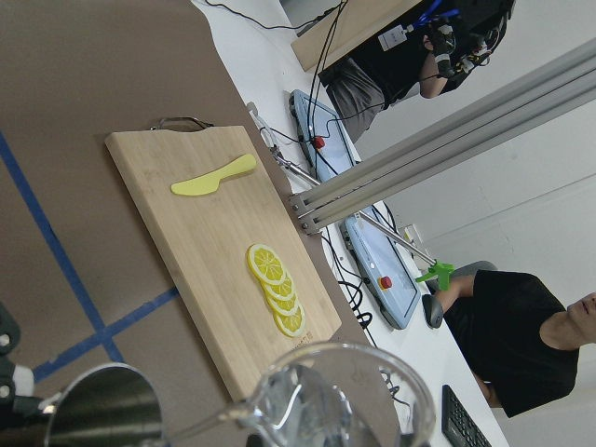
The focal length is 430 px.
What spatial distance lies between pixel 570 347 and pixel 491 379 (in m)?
0.285

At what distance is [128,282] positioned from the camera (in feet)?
1.313

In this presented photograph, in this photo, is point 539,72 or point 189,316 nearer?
point 189,316

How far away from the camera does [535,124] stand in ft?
1.675

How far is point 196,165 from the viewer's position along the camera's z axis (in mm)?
513

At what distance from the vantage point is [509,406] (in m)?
1.519

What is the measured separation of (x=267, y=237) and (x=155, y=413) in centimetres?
39.6

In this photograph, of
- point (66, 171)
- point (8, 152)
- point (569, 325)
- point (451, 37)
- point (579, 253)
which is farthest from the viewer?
point (579, 253)

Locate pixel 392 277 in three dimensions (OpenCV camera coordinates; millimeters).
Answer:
(236, 142, 1090)

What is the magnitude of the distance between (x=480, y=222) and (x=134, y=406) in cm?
250.4

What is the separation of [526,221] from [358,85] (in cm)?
139.0

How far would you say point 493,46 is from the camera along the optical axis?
112.2 centimetres

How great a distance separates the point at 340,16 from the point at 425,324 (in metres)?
0.891

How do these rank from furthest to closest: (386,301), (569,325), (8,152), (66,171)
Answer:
(569,325)
(386,301)
(66,171)
(8,152)

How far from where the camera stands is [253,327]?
483mm

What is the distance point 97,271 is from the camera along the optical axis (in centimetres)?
37.9

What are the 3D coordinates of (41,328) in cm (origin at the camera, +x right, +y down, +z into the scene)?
(-19.5, 8.0, 32.4)

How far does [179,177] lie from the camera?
48.3 centimetres

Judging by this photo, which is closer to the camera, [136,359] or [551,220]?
[136,359]

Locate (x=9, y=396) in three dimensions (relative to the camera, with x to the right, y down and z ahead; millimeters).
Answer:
(-94, 57, 140)

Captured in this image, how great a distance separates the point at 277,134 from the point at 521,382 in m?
1.235

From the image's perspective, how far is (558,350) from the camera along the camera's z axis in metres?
1.485
